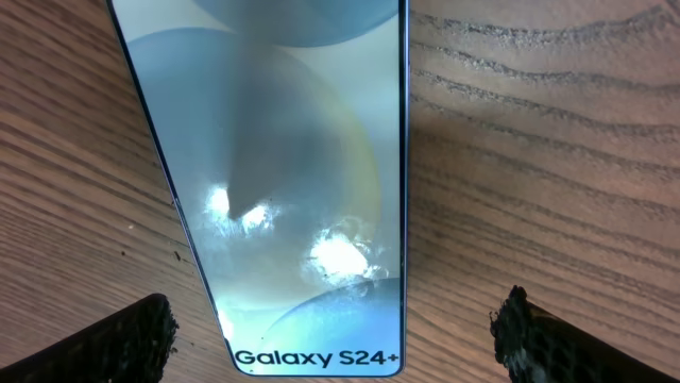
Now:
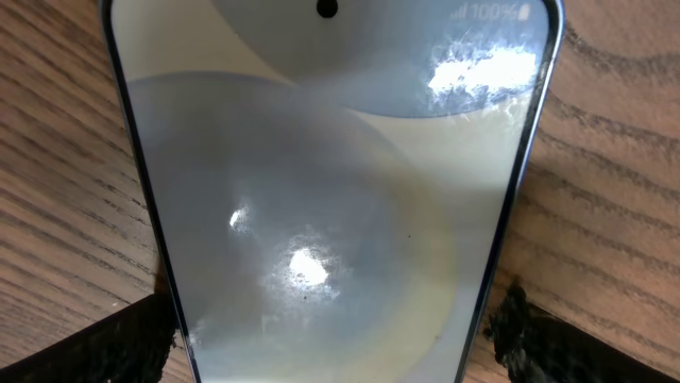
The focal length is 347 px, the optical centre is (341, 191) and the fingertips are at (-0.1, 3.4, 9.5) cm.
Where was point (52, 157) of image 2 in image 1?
[69, 112]
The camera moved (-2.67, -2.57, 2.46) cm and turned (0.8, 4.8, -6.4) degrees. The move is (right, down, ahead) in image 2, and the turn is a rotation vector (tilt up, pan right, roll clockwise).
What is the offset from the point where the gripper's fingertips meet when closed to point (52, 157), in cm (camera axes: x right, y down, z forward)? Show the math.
Match in image 1: (69, 112)
Lens distortion: small
With the camera's turn undone = (69, 112) rotated by (-0.8, -4.8, 6.4) degrees = (31, 78)
Shift in y = 78 - 157 = -79 px
Pixels from centre = 78 - 191 = -113 px
Depth = (focal length × move down - pixels from centre × move ahead) / shift = (347 × (-2.57) - (-113) × 2.46) / (-79) = (-891.79 - (-277.98)) / (-79) = -613.81 / (-79) = 7.8 cm
Right of the camera = (x - centre x) × depth / focal length = (52 - 341) × 7.8 / 347 = -6.5 cm
Down from the camera = (y - centre y) × depth / focal length = (157 - 191) × 7.8 / 347 = -0.8 cm
From the fingertips = (right, down, depth) - fingertips = (-6.5, -0.8, 7.8) - (-0.1, 3.4, 9.5) = (-6.4, -4.2, -1.7) cm
Between the fingers? no
